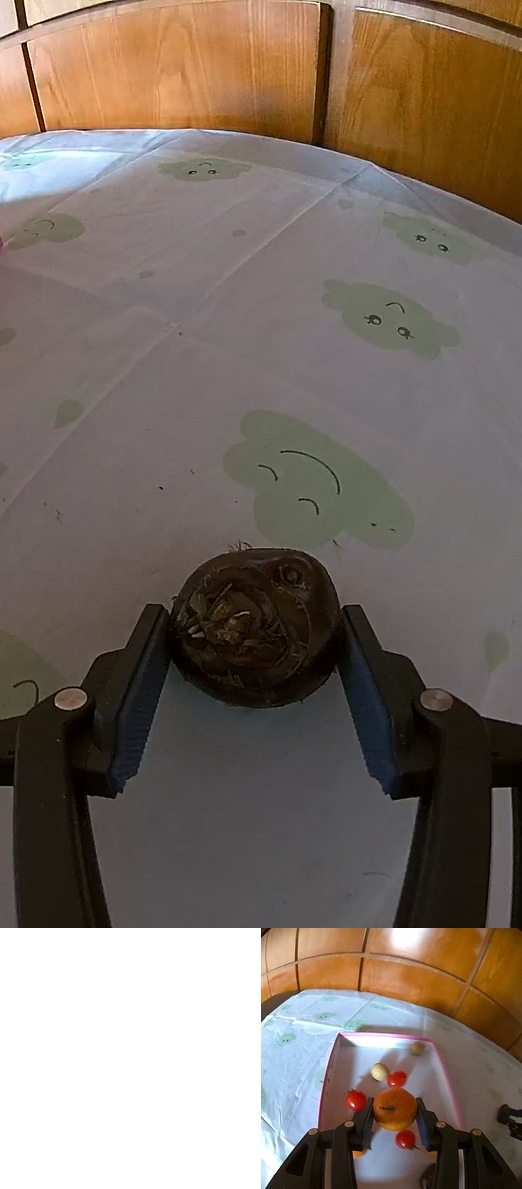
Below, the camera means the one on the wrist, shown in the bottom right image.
**how wide would u say the pale round fruit seen at [379, 1071] is**
approx. 2.7 cm

**distance from the tabletop seen at [295, 1048] to the pale round fruit seen at [379, 1071]?**
approx. 19.6 cm

